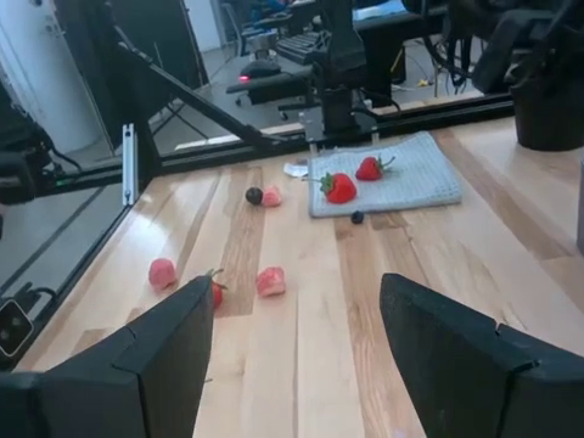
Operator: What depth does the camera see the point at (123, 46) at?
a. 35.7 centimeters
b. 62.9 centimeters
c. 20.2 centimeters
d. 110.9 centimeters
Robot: b
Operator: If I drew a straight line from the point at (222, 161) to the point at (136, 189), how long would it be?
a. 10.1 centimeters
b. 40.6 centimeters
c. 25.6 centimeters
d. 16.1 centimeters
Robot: d
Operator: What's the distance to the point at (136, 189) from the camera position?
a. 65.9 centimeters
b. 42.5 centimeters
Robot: a
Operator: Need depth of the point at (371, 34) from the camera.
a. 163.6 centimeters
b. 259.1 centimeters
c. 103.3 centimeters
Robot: c
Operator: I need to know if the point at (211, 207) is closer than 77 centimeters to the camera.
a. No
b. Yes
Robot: b
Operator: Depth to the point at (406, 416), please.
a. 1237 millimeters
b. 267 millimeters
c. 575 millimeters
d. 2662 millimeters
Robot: b
